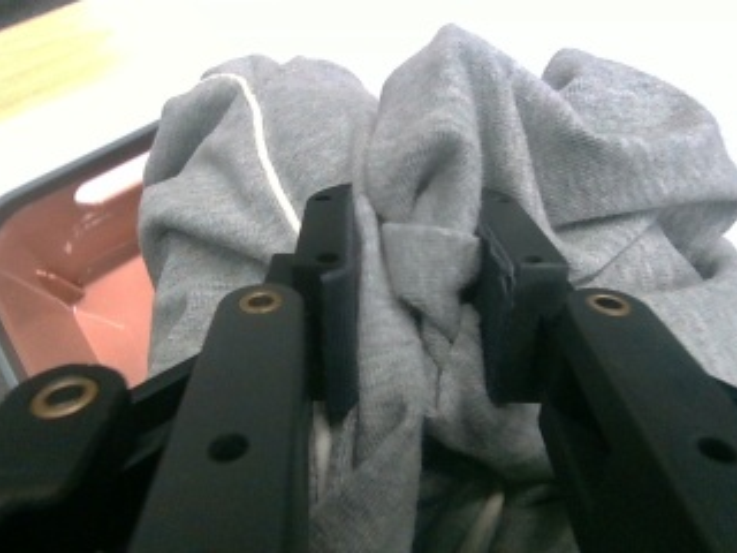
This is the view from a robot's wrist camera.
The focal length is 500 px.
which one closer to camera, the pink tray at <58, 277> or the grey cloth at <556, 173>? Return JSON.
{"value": "grey cloth"}
